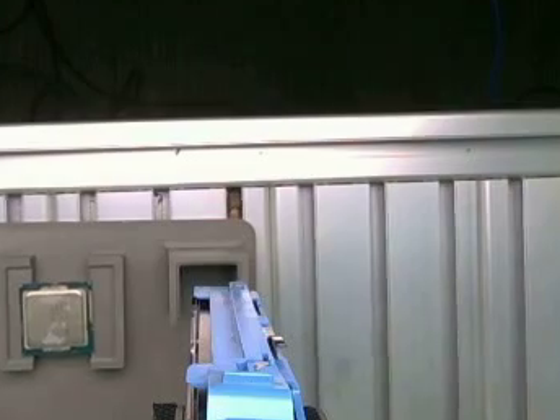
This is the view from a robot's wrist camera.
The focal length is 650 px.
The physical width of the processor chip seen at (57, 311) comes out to 0.034 m.
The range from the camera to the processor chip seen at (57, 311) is 0.329 m.
